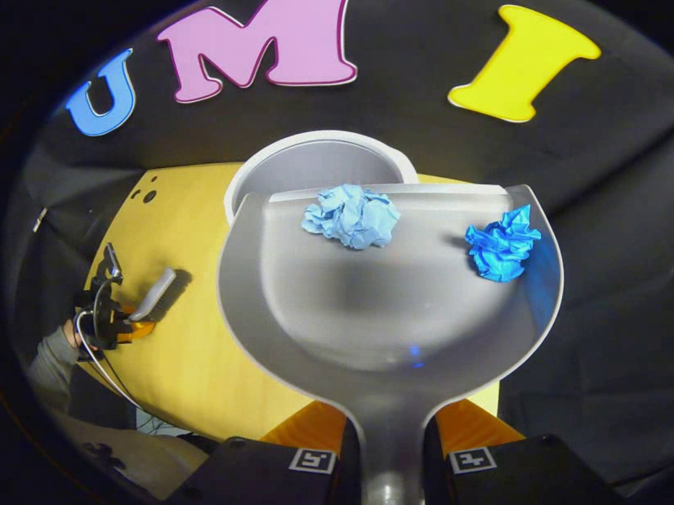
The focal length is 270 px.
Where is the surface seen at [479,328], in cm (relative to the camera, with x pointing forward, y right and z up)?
(13.4, 8.4, -5.2)

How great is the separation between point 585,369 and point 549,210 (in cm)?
48.4

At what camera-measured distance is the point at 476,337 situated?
13.0 centimetres

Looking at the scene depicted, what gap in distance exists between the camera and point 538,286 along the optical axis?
0.12 metres

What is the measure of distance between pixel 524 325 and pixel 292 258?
0.518 ft

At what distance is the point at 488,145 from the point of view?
0.36 m

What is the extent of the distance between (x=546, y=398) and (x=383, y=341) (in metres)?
0.83

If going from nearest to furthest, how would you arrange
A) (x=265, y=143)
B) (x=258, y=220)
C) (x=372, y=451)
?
(x=372, y=451) → (x=258, y=220) → (x=265, y=143)

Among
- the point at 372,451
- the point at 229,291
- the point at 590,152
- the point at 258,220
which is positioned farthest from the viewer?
the point at 590,152

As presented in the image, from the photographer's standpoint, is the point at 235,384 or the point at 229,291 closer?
the point at 229,291

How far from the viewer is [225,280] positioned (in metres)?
0.15

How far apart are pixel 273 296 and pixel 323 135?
0.885ft

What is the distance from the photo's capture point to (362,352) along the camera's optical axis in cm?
14.5

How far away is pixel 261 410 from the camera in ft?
1.15

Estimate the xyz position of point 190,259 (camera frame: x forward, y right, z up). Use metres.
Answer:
(0.516, -0.328, -0.009)

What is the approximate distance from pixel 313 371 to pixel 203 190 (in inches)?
26.42

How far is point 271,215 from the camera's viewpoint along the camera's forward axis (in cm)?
20.2

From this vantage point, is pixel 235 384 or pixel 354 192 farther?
pixel 235 384

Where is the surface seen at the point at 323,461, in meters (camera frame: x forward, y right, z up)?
(0.058, -0.009, -0.074)

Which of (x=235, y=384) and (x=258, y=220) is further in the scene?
(x=235, y=384)

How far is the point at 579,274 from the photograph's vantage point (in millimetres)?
394

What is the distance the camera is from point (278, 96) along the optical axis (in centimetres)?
34.5

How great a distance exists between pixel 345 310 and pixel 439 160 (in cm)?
44.2
